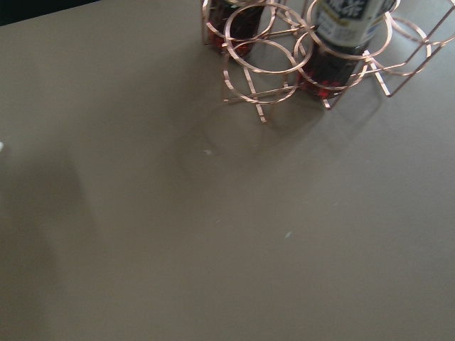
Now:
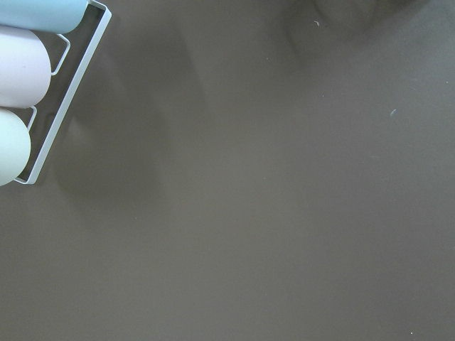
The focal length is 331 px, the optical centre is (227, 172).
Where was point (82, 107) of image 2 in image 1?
out of view
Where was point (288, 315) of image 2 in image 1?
out of view
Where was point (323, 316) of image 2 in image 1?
out of view
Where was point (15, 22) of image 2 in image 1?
out of view
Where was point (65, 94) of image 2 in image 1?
out of view
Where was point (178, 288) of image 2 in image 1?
out of view
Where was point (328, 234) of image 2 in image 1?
out of view
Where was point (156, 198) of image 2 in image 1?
out of view
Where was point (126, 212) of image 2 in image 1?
out of view
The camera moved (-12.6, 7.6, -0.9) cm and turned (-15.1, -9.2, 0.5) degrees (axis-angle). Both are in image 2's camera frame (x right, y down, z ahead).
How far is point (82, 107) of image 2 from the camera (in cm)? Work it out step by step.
Match in image 1: out of view, so can't triangulate
Depth by eye ≈ 38.4 cm
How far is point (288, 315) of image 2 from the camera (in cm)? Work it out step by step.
Match in image 1: out of view, so can't triangulate
Depth by eye ≈ 36.7 cm
